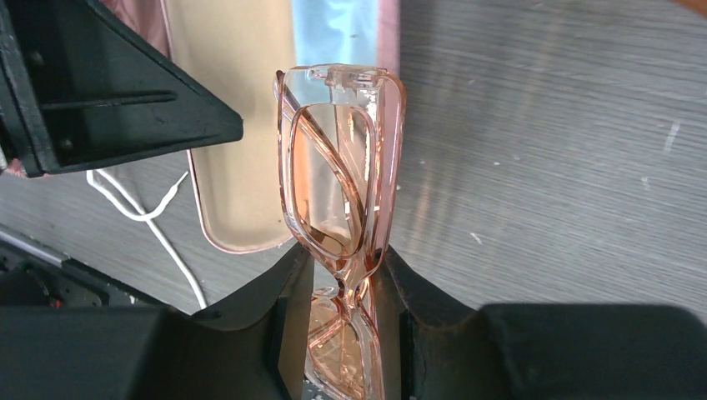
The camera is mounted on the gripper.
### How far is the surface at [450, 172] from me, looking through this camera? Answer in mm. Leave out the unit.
230

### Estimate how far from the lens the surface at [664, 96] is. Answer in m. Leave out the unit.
0.182

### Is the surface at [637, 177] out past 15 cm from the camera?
yes

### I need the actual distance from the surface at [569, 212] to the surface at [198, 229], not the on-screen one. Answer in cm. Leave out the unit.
28.5

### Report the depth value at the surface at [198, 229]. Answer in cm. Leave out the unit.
31.8

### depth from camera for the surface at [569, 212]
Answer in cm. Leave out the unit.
21.4

